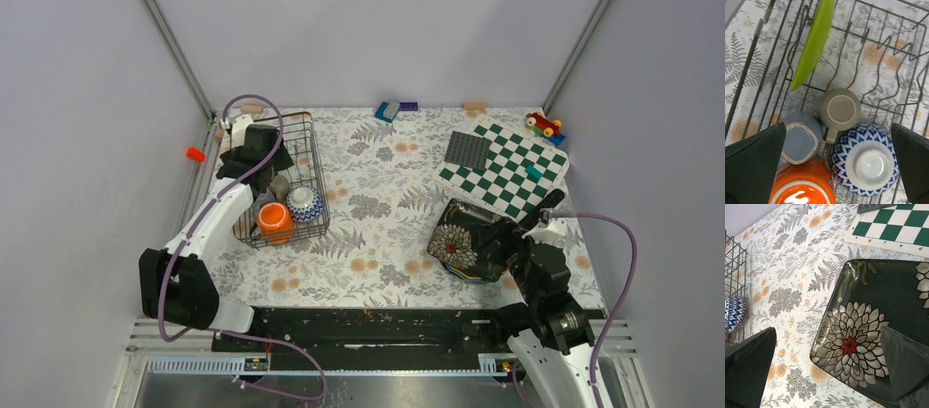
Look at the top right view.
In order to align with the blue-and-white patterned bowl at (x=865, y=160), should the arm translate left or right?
right
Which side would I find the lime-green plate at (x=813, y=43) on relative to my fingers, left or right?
left
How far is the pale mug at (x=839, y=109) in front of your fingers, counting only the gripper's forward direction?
71 millimetres
